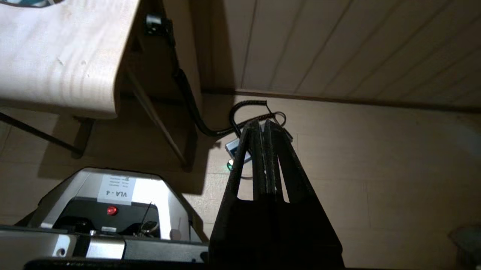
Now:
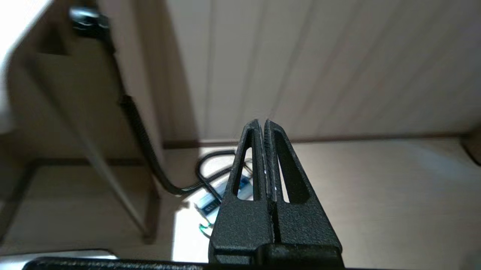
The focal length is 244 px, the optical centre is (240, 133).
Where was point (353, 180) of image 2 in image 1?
[372, 144]
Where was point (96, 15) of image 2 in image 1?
[163, 21]
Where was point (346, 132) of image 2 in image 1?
[378, 98]
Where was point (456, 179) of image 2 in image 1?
[479, 158]
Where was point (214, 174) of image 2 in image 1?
[245, 121]
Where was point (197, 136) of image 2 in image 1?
[233, 86]
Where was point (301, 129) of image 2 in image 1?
[331, 90]
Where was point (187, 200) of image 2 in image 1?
[219, 141]
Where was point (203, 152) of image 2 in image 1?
[238, 100]
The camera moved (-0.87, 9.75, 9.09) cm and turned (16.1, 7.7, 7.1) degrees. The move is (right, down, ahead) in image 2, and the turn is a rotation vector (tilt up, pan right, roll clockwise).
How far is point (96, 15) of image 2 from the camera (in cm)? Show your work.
Match in image 1: (163, 21)
Lens distortion: small
With the camera's turn undone = (163, 21) rotated by (-16.1, -7.7, -7.1) degrees = (124, 104)
Parallax in y = 104 - 15 = 89 px
Pixels from centre = 104 - 133 = -29 px
Depth = (focal length × move down - pixels from centre × move ahead) / parallax = (244 × 9.75 - (-29) × 9.09) / 89 = (2379 - (-263.61)) / 89 = 2642.61 / 89 = 29.7 cm
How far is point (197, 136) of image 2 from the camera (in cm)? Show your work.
Match in image 1: (233, 86)
Lens distortion: small
With the camera's turn undone = (233, 86) rotated by (-16.1, -7.7, -7.1) degrees = (199, 158)
Parallax in y = 158 - 136 = 22 px
Pixels from centre = 158 - 133 = 25 px
Depth = (focal length × move down - pixels from centre × move ahead) / parallax = (244 × 9.75 - 25 × 9.09) / 22 = (2379 - 227.25) / 22 = 2151.75 / 22 = 97.8 cm
